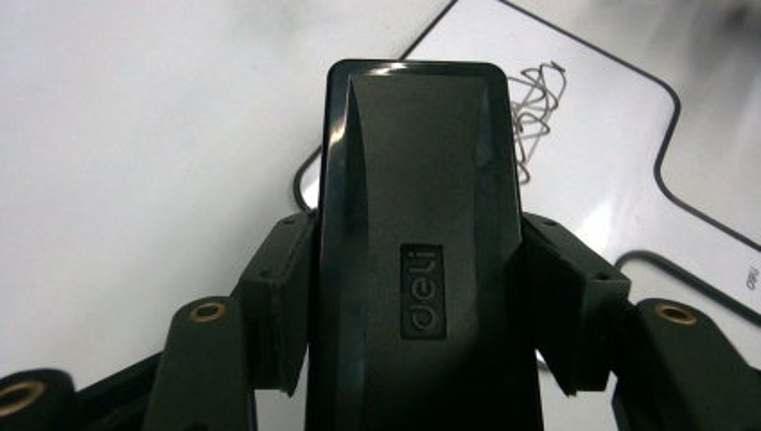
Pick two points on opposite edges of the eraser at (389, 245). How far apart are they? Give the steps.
Actual size ≈ 4.2 cm
Opposite edges: (318, 245), (521, 245)
Apparent size = 521 - 318 = 203 px
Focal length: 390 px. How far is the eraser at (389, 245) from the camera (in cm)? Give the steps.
Depth = focal length * actual size / apparent size = 390 * 4.2 / 203 = 8.1 cm
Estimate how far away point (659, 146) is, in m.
0.230
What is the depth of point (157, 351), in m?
0.167
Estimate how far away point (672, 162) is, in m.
0.230
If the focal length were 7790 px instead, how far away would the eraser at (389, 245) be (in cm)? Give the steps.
Depth = focal length * actual size / apparent size = 7790 * 4.2 / 203 = 161.2 cm
